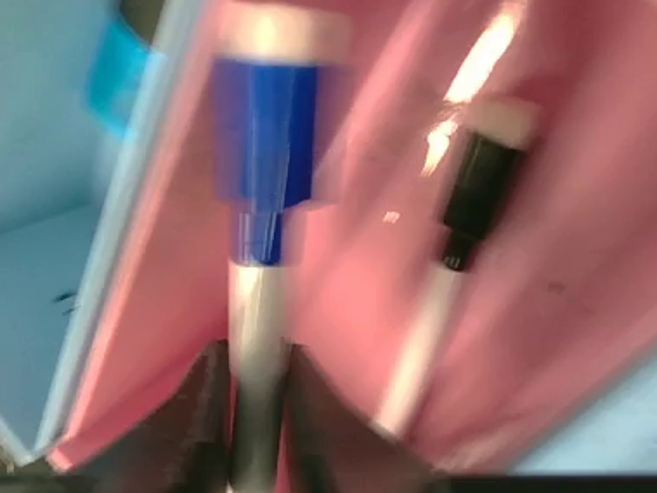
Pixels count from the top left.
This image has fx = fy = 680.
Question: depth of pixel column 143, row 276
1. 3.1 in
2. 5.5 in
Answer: 2. 5.5 in

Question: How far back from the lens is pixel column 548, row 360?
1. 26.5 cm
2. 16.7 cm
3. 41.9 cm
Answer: 2. 16.7 cm

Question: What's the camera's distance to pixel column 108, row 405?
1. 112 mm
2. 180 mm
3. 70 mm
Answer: 2. 180 mm

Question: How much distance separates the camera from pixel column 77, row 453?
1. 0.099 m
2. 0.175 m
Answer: 2. 0.175 m

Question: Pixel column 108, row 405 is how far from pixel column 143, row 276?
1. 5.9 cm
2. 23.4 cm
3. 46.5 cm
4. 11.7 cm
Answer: 1. 5.9 cm

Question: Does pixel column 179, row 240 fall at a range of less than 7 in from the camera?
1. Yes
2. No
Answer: 1. Yes

